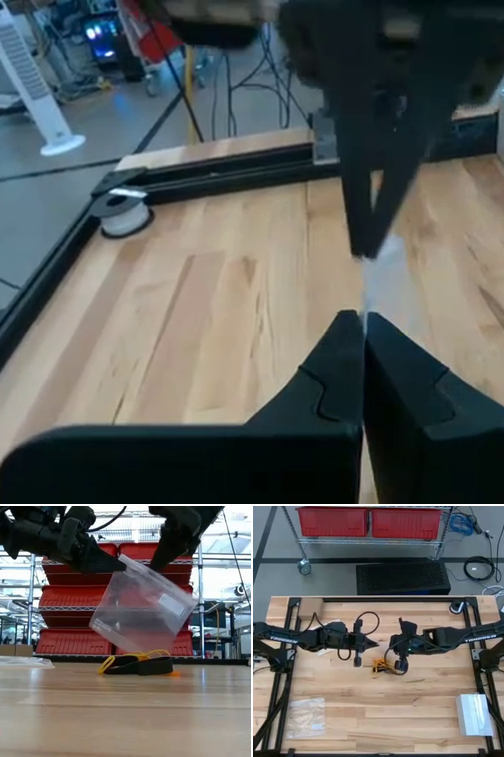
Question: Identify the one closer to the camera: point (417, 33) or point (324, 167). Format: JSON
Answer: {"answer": "point (417, 33)"}

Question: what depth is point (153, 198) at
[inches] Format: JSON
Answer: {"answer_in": 23.9}

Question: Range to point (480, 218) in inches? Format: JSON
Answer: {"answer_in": 16.7}

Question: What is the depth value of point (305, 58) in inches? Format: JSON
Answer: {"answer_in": 5.9}

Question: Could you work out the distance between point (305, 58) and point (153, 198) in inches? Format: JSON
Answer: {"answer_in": 18.9}

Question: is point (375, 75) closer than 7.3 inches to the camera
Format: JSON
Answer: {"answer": true}

